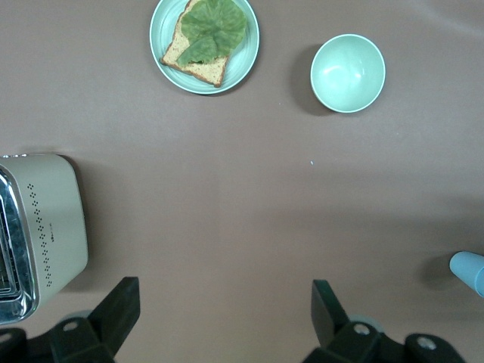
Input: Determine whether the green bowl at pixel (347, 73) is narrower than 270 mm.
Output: Yes.
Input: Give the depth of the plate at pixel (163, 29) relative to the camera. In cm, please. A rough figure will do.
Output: I'd estimate 53 cm.
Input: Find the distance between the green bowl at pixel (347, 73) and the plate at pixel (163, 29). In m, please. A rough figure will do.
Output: Best guess: 0.35 m.
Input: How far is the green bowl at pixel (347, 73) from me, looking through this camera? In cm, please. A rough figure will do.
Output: That's 56 cm.
